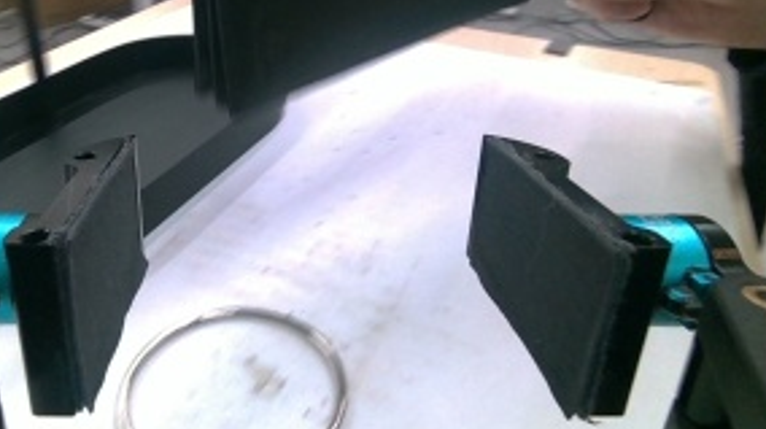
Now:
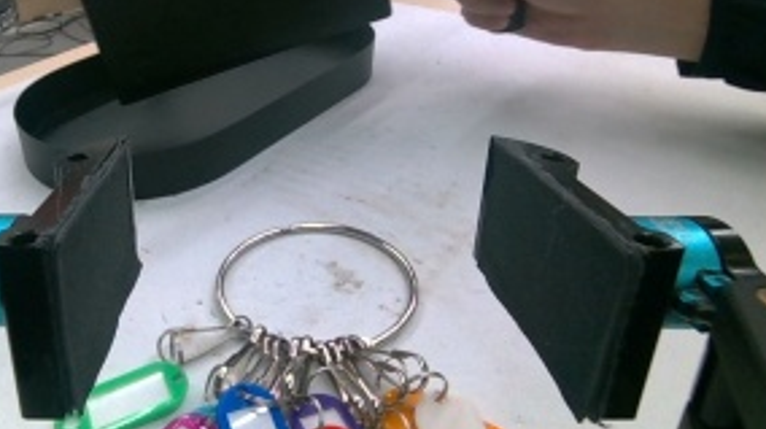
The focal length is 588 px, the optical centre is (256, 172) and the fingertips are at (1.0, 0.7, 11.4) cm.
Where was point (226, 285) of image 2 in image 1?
[132, 402]
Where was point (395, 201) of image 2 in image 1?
[315, 269]
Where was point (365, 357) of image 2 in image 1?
out of view
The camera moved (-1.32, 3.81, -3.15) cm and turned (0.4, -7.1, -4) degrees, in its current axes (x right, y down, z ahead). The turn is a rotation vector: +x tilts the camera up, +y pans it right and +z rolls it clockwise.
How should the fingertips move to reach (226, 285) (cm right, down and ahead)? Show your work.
In image 1: (132, 402)
Lens distortion: small
Without the rotation = (132, 402) rotated by (-0.4, 7.1, 4) degrees = (191, 396)
Parallax in y = 396 - 285 = 111 px
Pixels from centre = 396 - 172 = 224 px
Depth = (focal length · move down - pixels from centre · move ahead) / parallax = (588 · 3.81 - 224 · (-3.15)) / 111 = (2240.28 - (-705.6)) / 111 = 2945.88 / 111 = 26.5 cm
Right of the camera = (x - centre x) · depth / focal length = (226 - 256) · 26.5 / 588 = -1.4 cm
Down from the camera = (y - centre y) · depth / focal length = (285 - 172) · 26.5 / 588 = 5.1 cm
Offset = (right, down, depth) - fingertips = (-1.4, 5.1, 26.5) - (1.0, 0.7, 11.4) = (-2.4, 4.4, 15.1) cm
If I closed now, would that point be between the fingertips? no
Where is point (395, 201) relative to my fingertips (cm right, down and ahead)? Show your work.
In image 1: (315, 269)
Lens distortion: small
Without the rotation = (315, 269) rotated by (-0.4, 7.1, 4) degrees = (383, 282)
Parallax in y = 282 - 201 = 81 px
Pixels from centre = 282 - 172 = 110 px
Depth = (focal length · move down - pixels from centre · move ahead) / parallax = (588 · 3.81 - 110 · (-3.15)) / 81 = (2240.28 - (-346.5)) / 81 = 2586.78 / 81 = 31.9 cm
Right of the camera = (x - centre x) · depth / focal length = (395 - 256) · 31.9 / 588 = 7.5 cm
Down from the camera = (y - centre y) · depth / focal length = (201 - 172) · 31.9 / 588 = 1.6 cm
Offset = (right, down, depth) - fingertips = (7.5, 1.6, 31.9) - (1.0, 0.7, 11.4) = (6.5, 0.9, 20.5) cm
If I closed now, would that point be between the fingertips? no
